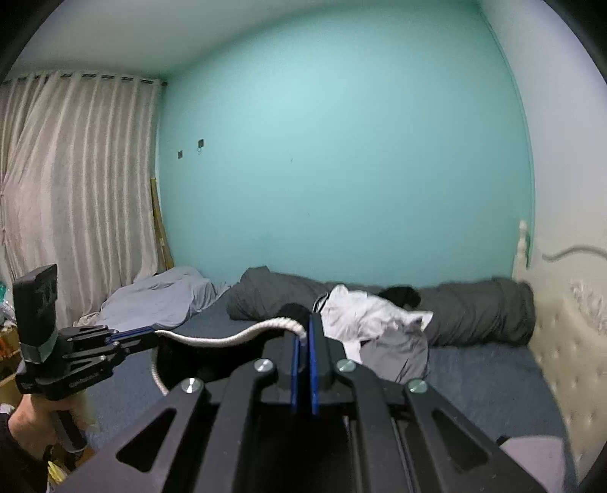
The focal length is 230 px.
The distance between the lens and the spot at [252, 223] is 154.7 centimetres.
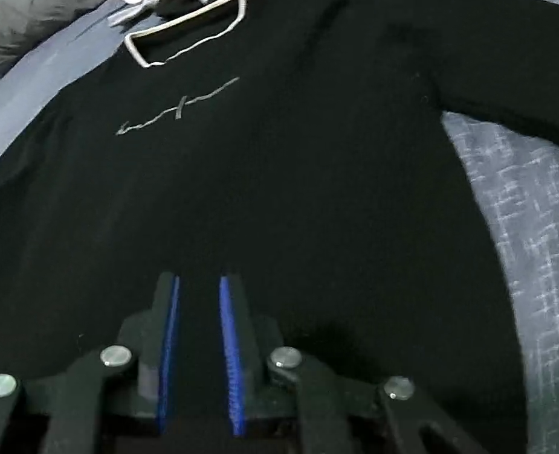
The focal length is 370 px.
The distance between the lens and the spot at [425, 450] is 6.1 centimetres.
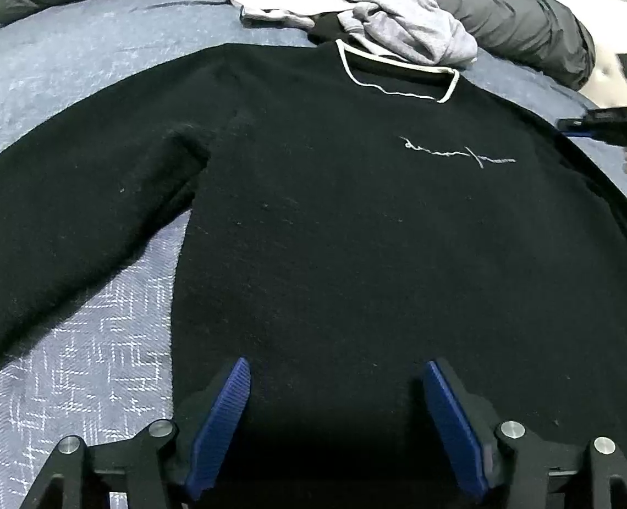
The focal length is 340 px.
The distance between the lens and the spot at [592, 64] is 67.6 centimetres.
